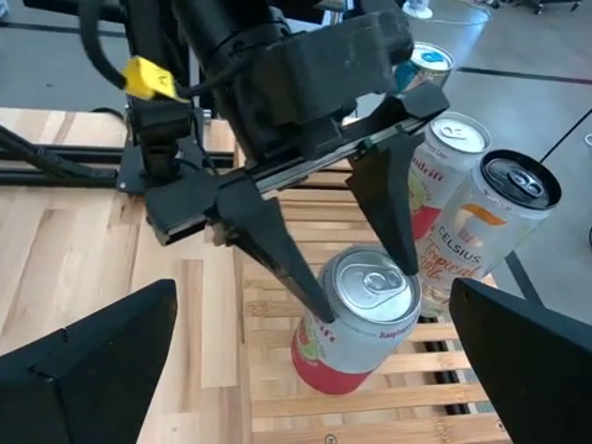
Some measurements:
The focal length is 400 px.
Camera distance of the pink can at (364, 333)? 0.7 ft
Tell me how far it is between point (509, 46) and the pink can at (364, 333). 12.4 ft
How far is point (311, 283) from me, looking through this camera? 0.7 ft
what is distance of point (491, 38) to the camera 10.9 ft
